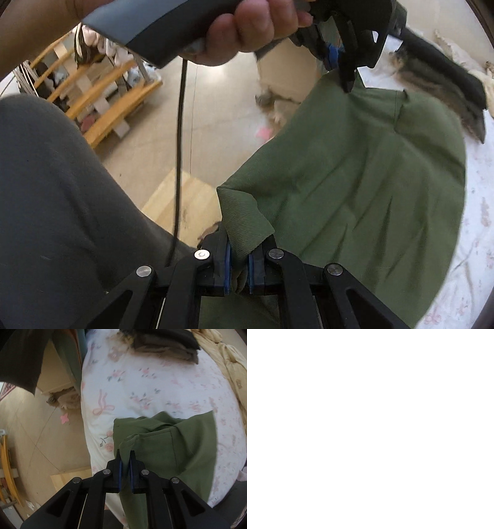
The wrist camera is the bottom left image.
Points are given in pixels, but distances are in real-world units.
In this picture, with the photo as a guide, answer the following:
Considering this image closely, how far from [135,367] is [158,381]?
0.076 m

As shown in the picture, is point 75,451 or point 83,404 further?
point 75,451

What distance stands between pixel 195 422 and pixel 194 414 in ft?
0.364

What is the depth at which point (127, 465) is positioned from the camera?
0.317 ft

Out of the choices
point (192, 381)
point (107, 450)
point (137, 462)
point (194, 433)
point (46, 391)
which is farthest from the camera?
point (46, 391)

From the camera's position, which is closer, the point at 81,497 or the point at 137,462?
the point at 81,497

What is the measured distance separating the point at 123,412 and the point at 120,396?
0.039 metres

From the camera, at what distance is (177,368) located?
0.849ft

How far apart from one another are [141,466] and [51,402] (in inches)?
33.40

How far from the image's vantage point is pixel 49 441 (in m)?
0.578

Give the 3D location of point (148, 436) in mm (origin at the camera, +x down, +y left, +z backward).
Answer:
(11, -34, -133)

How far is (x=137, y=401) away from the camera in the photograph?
0.707 feet

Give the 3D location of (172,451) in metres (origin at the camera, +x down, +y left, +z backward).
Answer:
(0.035, -0.075, -0.136)

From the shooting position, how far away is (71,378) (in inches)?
10.94

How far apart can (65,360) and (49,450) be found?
650 mm

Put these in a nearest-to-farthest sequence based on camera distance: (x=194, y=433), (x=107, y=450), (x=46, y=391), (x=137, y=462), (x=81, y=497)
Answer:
(x=81, y=497) → (x=137, y=462) → (x=194, y=433) → (x=107, y=450) → (x=46, y=391)

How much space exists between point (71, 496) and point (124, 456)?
0.217 feet

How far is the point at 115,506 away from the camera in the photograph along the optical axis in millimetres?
170

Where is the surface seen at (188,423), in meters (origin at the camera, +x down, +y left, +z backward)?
(-0.010, -0.117, -0.147)

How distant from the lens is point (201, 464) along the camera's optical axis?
14.3cm

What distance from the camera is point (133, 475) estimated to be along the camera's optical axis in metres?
0.075

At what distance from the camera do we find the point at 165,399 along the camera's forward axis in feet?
0.744

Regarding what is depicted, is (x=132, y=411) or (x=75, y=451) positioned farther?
(x=75, y=451)
